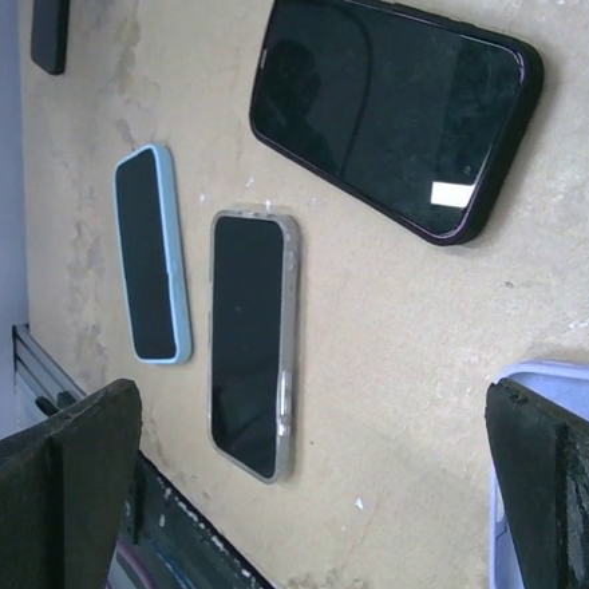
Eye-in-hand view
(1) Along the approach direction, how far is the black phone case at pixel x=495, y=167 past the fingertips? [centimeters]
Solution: In the gripper's forward direction, the gap from the tips to the black phone case at pixel x=495, y=167 measures 8.9 cm.
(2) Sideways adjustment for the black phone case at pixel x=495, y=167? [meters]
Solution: The lateral move that lines the hand up with the black phone case at pixel x=495, y=167 is 0.063 m right.
